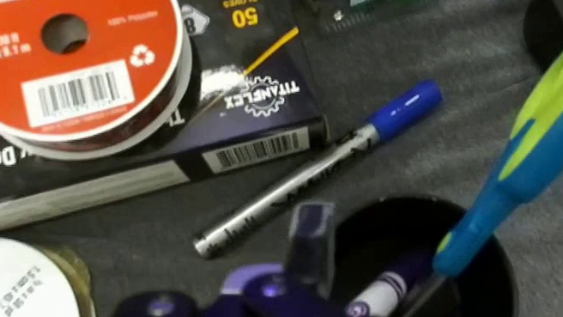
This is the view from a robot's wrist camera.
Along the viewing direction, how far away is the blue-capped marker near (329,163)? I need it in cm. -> That's 34.7 cm.
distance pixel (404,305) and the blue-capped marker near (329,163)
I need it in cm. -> Close to 11.5 cm.
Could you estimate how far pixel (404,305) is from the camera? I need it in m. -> The camera is 0.250 m from pixel (404,305).
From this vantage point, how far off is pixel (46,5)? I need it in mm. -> I'd estimate 299 mm.
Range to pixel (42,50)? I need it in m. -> The camera is 0.292 m from pixel (42,50).
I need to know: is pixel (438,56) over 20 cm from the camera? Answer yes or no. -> yes
